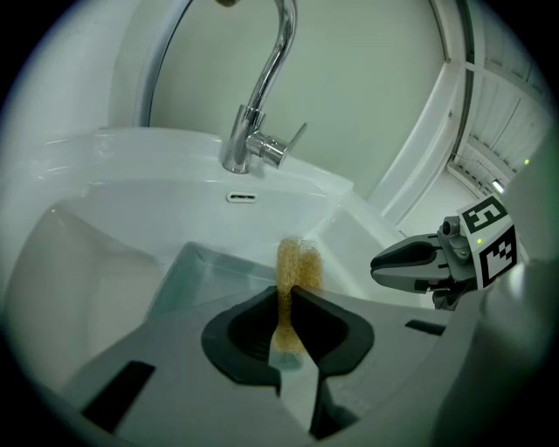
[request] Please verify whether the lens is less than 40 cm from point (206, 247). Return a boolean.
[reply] True
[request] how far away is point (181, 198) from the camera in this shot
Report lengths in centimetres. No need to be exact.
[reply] 16 cm.
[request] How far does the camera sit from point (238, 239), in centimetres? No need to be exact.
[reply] 25 cm.
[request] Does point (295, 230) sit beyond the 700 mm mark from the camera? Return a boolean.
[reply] False
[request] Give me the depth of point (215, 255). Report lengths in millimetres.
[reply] 210 mm.
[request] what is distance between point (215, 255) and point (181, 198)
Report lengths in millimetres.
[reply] 107 mm.
